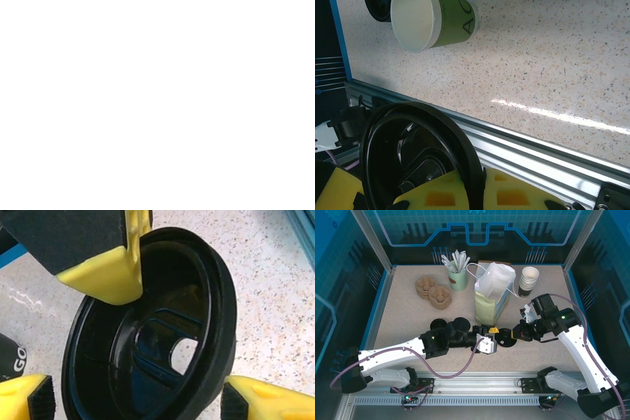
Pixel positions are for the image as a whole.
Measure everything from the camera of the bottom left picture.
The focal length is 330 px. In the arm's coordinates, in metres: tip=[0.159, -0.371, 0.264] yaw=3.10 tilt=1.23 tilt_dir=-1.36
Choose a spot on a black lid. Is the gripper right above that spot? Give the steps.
Black lid: pixel (152, 340)
Spot straight below the gripper: (173, 411)
Gap right in the image: about -0.020 m
Gap up in the image: about 0.039 m
Image right, in the arm's axes = (cos(yaw), sin(yaw)) = (cos(3.10), sin(3.10)) = (-0.999, 0.042)
Image up, in the arm's axes = (-sin(yaw), cos(yaw)) = (-0.042, -0.999)
Move = gap right * image right + gap up * image up = -0.020 * (-0.999, 0.042) + 0.039 * (-0.042, -0.999) = (0.018, -0.040) m
Target = tip + move = (0.159, -0.371) + (0.018, -0.040) = (0.177, -0.411) m
Distance to move = sqrt(0.018^2 + (-0.040)^2) = 0.044 m
Lined up (within 0.02 m)? 0.044 >= 0.02, so no
